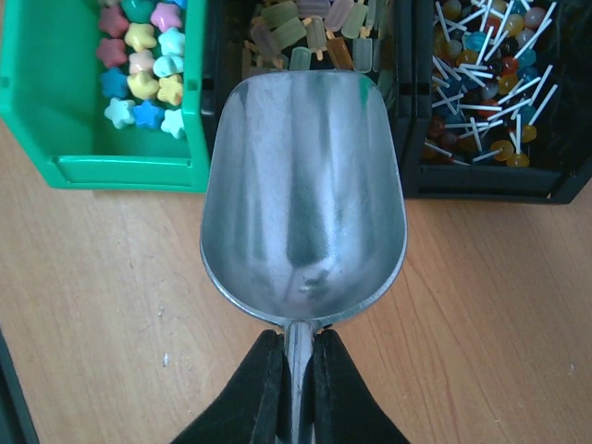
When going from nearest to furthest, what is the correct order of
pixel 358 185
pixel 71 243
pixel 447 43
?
1. pixel 358 185
2. pixel 447 43
3. pixel 71 243

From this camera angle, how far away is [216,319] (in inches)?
10.96

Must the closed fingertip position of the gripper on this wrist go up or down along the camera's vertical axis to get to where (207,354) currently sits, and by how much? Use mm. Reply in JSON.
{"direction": "down", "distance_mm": 69}

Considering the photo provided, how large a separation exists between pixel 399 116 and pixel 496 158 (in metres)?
0.109

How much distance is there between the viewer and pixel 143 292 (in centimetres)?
28.1

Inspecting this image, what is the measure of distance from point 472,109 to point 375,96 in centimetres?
17.0

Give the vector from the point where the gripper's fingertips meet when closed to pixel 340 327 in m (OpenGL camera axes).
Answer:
(0.032, -0.047, -0.179)

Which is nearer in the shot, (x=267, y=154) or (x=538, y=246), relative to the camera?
(x=267, y=154)

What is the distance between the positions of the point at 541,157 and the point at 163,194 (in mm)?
282

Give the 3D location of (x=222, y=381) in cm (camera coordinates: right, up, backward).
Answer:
(-5.7, -12.3, -27.6)

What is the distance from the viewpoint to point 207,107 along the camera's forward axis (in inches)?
8.10

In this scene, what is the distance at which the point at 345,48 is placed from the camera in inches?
10.93

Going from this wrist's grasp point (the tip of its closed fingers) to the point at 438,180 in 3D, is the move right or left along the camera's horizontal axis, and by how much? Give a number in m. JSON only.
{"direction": "right", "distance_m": 0.092}

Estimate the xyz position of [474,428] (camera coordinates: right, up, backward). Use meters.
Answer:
(0.133, -0.155, -0.268)

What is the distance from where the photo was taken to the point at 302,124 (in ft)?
0.426

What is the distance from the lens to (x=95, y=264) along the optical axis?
11.16 inches

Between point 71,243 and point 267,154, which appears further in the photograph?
point 71,243

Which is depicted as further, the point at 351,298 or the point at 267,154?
the point at 267,154

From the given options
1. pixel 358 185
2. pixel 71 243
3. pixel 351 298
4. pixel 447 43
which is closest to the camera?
pixel 351 298

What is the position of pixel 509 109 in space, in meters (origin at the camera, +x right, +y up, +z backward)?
(0.150, 0.079, -0.254)

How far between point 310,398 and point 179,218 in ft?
0.758

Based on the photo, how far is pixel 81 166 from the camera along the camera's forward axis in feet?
0.797

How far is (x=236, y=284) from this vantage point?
0.319ft

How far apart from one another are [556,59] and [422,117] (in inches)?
5.31

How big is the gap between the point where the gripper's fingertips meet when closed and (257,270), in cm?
2.5

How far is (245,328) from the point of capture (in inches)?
10.91

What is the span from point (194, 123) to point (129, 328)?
0.565ft
